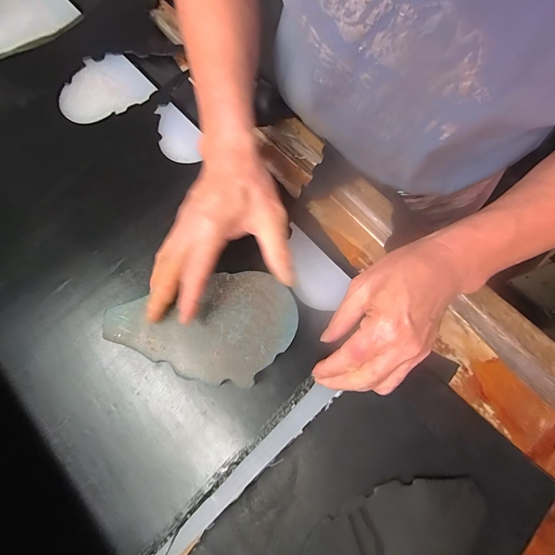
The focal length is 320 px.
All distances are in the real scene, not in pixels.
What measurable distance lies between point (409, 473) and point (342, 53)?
36.0 centimetres

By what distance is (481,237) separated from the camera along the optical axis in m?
0.243

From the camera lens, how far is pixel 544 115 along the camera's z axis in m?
0.217

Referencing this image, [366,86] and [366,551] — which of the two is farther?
[366,551]

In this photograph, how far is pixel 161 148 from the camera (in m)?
0.380

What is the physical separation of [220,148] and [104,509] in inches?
13.30

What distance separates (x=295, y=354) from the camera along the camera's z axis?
0.311 m

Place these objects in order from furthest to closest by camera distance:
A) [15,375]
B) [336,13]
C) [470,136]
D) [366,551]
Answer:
[15,375], [366,551], [470,136], [336,13]

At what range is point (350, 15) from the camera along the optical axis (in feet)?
0.645

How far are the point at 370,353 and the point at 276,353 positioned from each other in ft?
0.281

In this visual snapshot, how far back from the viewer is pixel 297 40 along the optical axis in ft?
0.850

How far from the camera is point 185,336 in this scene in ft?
0.967

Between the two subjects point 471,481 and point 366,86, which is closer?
point 366,86

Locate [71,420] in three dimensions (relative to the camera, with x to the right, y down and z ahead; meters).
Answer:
(-0.196, 0.136, 0.308)

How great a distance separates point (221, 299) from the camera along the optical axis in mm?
302

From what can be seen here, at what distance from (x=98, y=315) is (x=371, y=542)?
0.333 meters

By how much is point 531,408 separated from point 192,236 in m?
0.363

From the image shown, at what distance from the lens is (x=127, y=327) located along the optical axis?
0.302 m

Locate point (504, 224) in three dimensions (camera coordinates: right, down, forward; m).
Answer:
(0.176, -0.041, 0.241)

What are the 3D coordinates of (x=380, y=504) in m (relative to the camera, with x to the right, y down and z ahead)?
(0.094, 0.205, 0.288)

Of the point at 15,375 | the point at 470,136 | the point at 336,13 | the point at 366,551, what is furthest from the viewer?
the point at 15,375

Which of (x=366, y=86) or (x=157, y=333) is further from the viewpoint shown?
(x=157, y=333)

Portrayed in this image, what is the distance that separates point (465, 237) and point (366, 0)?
17.3 centimetres
